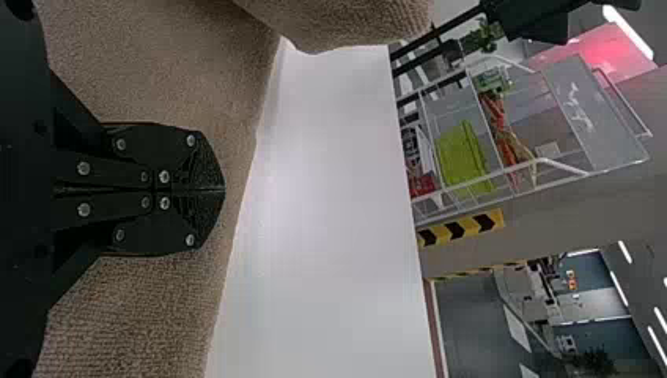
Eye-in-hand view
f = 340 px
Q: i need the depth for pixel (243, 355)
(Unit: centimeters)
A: It's 22 cm away.
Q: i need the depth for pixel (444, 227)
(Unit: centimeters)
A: It's 228 cm away.
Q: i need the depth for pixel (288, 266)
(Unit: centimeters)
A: It's 28 cm away.
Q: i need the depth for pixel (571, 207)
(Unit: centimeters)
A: It's 202 cm away.
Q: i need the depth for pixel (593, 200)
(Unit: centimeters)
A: It's 196 cm away.
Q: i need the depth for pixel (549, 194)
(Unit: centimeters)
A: It's 201 cm away.
